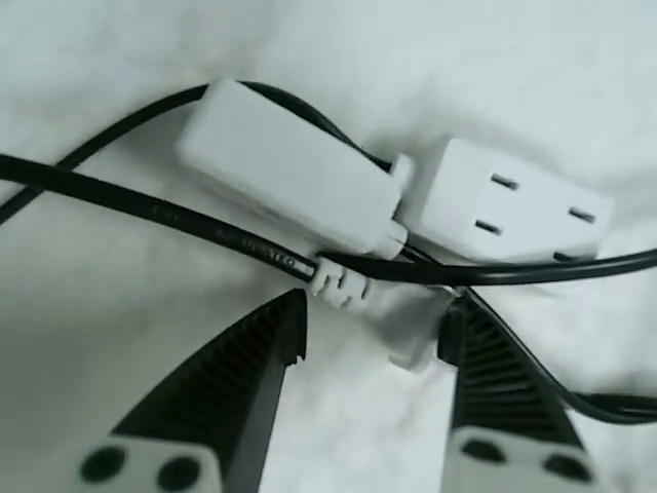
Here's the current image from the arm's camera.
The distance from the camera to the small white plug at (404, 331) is 135 mm.
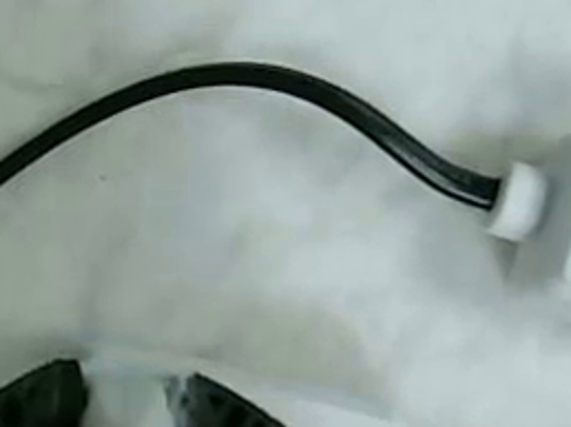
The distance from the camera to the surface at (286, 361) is 162 mm.
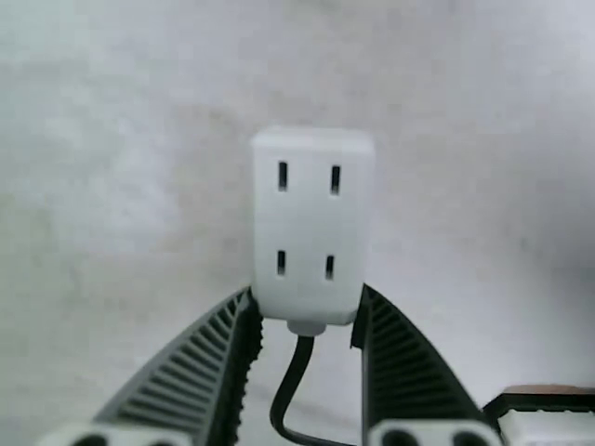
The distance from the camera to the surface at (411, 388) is 86 mm.
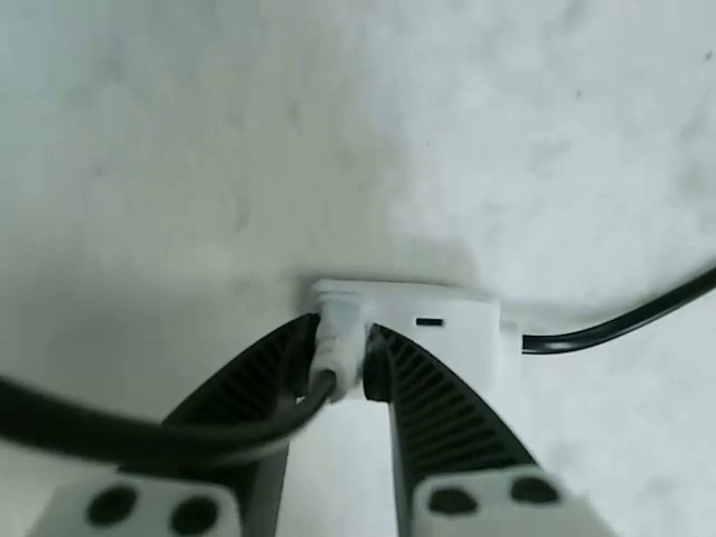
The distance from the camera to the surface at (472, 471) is 84 mm.
